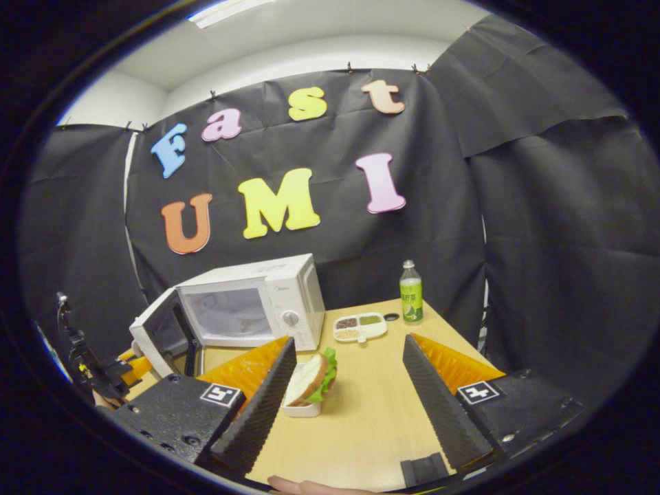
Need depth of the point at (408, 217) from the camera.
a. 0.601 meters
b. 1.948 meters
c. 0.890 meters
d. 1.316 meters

c

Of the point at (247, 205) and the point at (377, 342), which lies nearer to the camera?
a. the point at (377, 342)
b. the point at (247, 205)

a

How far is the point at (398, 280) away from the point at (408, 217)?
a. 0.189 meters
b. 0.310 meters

b

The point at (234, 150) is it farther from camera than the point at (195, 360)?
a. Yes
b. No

a

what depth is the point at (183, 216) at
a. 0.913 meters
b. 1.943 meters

a

